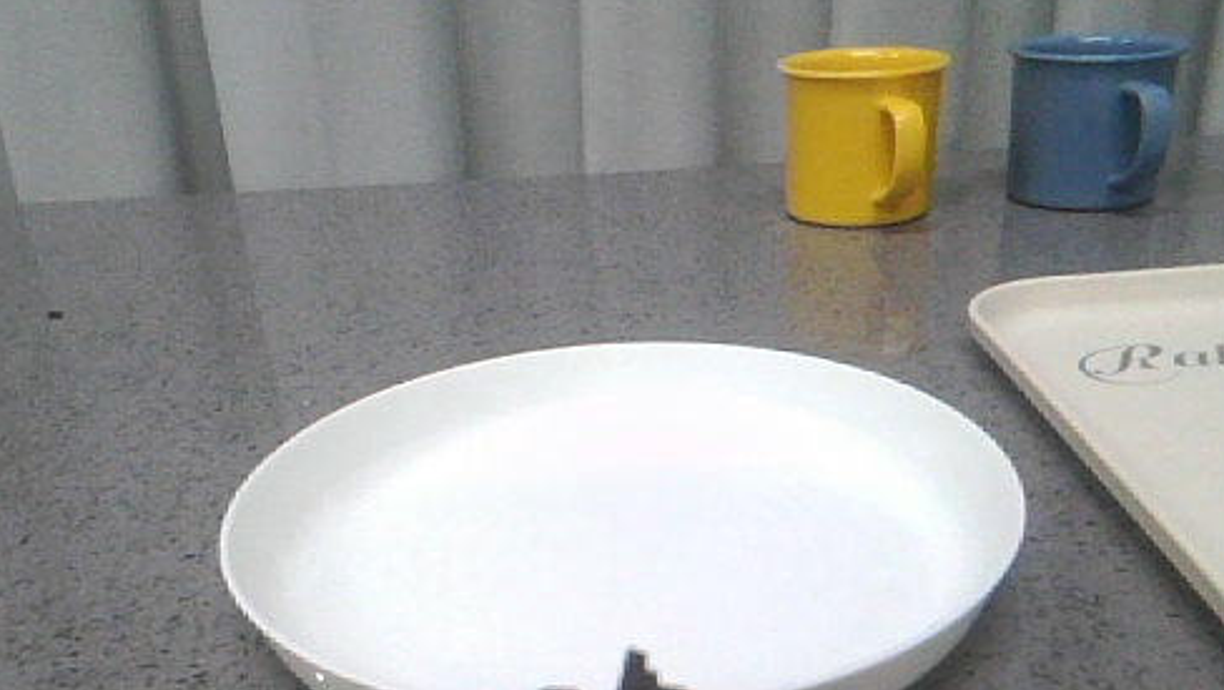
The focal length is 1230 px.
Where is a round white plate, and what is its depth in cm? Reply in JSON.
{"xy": [618, 540], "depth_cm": 30.6}
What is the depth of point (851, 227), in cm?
56.5
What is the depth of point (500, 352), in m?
0.445
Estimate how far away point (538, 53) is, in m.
0.678
